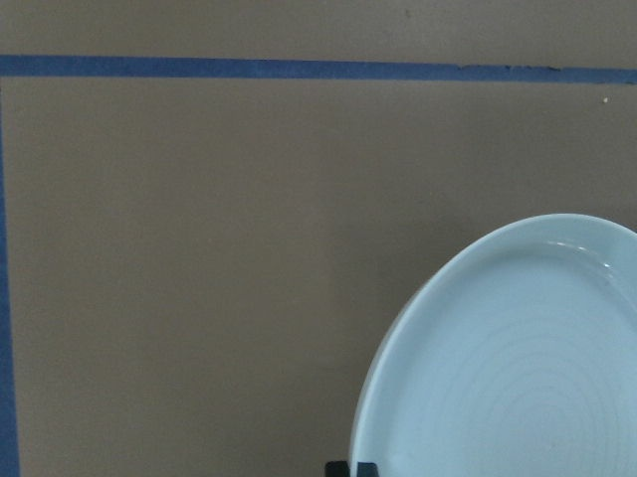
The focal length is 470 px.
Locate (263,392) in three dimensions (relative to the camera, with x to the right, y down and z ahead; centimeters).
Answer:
(-2.8, 7.5, 24.1)

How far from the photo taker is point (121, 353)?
0.741 ft

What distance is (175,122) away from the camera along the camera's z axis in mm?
240

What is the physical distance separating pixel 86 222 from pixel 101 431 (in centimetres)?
10.0

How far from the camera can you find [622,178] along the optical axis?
0.304 meters

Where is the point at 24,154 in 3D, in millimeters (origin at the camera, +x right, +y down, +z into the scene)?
(-139, -44, 222)

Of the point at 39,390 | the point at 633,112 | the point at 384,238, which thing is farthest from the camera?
the point at 633,112

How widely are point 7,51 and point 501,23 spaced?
275 millimetres

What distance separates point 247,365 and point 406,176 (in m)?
0.136

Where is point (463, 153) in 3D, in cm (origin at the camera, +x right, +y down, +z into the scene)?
(8.6, -5.6, 27.8)

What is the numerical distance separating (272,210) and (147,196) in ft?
0.206

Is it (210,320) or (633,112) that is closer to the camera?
(210,320)

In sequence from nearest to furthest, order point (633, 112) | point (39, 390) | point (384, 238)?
point (39, 390)
point (384, 238)
point (633, 112)

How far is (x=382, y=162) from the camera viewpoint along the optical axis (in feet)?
0.872

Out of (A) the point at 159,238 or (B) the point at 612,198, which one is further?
(B) the point at 612,198

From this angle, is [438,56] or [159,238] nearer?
[159,238]

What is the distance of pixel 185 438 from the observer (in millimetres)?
230

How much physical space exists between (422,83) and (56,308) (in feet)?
0.753

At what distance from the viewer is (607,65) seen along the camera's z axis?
1.013ft

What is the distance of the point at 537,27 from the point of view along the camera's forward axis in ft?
0.977

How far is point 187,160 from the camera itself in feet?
0.788

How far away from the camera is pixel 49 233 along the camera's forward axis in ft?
0.729

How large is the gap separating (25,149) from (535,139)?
0.283 metres
